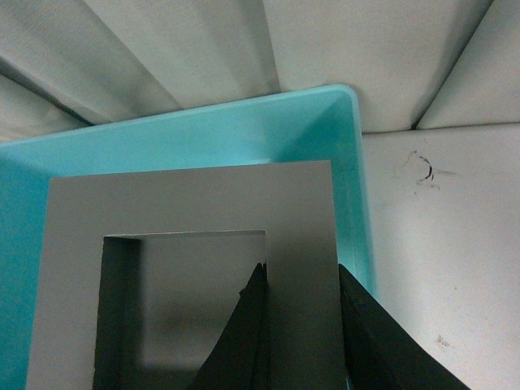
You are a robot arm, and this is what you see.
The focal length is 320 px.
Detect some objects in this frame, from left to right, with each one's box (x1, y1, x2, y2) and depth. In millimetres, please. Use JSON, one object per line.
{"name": "turquoise plastic bin", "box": [0, 85, 374, 390], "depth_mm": 249}
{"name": "gray curtain", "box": [0, 0, 520, 141], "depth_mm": 202}

